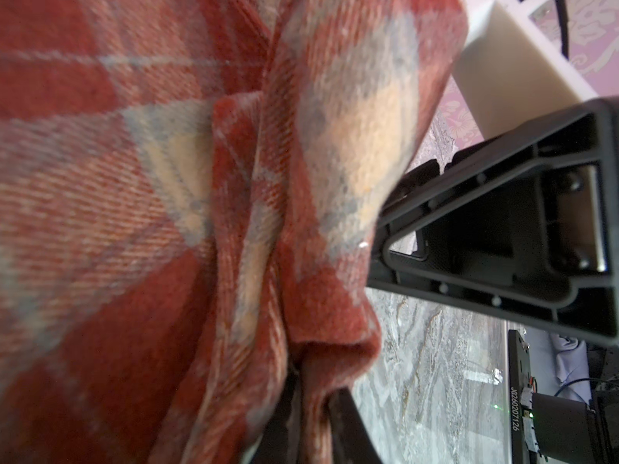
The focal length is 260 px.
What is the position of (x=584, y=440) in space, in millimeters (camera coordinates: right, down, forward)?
(306, 217, 286)

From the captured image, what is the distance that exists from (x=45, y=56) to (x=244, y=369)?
101mm

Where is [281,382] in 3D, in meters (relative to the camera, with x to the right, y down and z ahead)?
(-0.008, 0.041, 0.077)

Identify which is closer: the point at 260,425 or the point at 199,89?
the point at 260,425

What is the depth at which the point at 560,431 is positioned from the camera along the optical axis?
0.30 m

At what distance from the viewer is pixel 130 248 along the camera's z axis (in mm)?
82

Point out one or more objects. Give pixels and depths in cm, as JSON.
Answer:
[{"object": "plaid skirt", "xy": [147, 181], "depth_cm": 8.7}]

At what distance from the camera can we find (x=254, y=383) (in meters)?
0.08

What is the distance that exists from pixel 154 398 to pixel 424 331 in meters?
0.19

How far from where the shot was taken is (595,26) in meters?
0.28

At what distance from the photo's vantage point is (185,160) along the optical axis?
96 mm

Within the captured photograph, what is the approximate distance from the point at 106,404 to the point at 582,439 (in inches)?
17.84

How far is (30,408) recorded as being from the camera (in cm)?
6.7

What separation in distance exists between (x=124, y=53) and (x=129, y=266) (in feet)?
0.22

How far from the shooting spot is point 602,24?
279 millimetres

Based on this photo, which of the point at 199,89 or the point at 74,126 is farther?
the point at 199,89

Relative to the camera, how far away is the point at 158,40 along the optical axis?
9.4cm

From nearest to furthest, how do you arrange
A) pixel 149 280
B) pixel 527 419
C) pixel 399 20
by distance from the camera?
1. pixel 399 20
2. pixel 149 280
3. pixel 527 419
